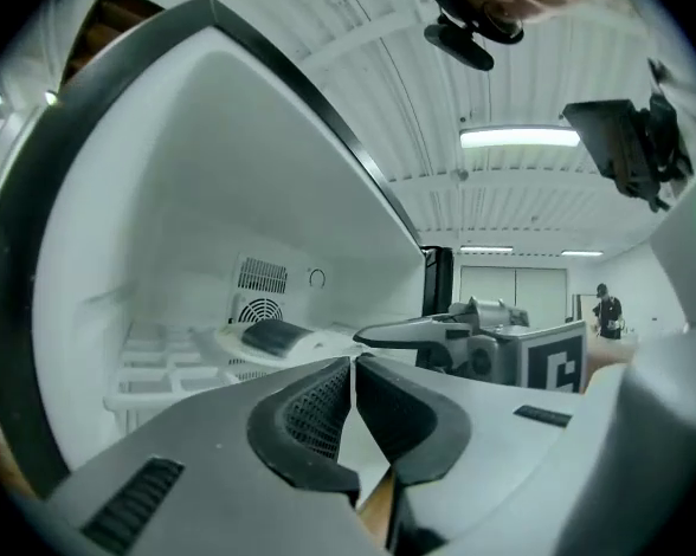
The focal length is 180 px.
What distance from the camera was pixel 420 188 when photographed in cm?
287.7

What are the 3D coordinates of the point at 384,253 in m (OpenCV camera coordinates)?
(0.062, -0.041, 0.299)

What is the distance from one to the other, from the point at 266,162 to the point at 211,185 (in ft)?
0.246

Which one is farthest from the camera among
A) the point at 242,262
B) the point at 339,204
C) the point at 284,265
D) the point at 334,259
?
the point at 334,259

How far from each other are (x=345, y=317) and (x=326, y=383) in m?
0.312

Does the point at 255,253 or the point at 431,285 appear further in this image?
the point at 431,285

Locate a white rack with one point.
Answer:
[152,379]

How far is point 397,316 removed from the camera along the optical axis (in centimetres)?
32.9

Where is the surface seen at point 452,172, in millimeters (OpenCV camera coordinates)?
(1791, -1812, 2510)

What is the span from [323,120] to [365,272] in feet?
1.019

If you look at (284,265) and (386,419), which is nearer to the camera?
(386,419)

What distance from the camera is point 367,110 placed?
1.671m

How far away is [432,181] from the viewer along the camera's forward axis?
2.757 metres

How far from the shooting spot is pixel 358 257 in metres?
0.344

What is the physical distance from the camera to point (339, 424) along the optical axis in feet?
0.302

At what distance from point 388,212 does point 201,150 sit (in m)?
0.164

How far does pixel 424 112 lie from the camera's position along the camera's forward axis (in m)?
1.579

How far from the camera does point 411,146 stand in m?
2.164
